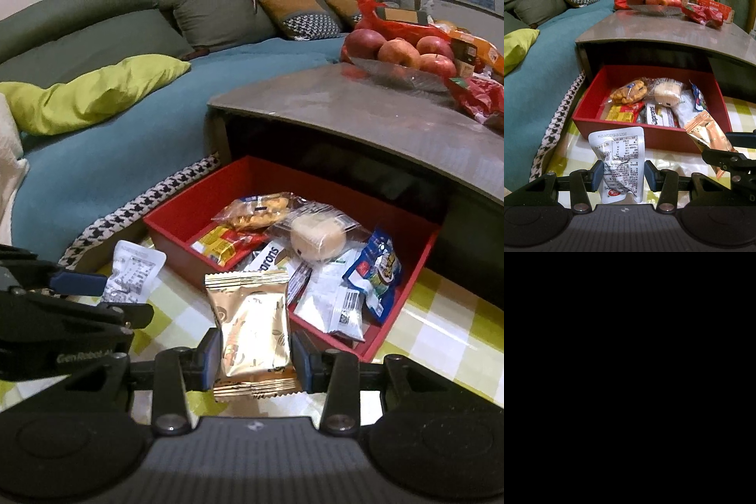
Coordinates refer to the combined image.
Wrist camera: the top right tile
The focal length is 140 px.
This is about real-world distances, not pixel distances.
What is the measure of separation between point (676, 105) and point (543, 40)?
0.424 meters

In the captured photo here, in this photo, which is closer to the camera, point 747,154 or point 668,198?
point 668,198

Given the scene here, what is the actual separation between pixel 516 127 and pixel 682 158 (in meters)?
0.299

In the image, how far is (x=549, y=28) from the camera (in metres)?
0.451

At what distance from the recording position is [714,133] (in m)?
0.151

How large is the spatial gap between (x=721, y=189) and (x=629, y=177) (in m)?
0.099

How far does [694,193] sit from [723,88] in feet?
1.215

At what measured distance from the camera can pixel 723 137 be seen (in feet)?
0.493

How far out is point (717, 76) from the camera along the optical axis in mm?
307

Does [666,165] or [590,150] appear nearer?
[666,165]

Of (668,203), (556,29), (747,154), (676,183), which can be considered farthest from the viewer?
(556,29)

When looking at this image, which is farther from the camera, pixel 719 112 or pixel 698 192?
pixel 719 112

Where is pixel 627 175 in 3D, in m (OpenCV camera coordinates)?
(-0.002, 0.054, 0.149)

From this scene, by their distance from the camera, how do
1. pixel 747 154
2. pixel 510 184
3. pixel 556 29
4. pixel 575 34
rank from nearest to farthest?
pixel 510 184 → pixel 747 154 → pixel 575 34 → pixel 556 29

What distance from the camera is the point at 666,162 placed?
0.261 metres

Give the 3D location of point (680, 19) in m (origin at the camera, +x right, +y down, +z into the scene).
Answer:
(0.187, -0.388, 0.396)

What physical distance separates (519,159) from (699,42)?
1.348 ft

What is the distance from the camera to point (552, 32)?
37.6 cm

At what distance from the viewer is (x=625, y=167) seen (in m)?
0.151

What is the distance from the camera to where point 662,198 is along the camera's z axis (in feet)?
0.221

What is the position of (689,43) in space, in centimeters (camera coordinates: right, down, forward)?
(12.5, -17.1, 24.8)

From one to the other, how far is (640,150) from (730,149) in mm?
114

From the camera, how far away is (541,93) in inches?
8.86
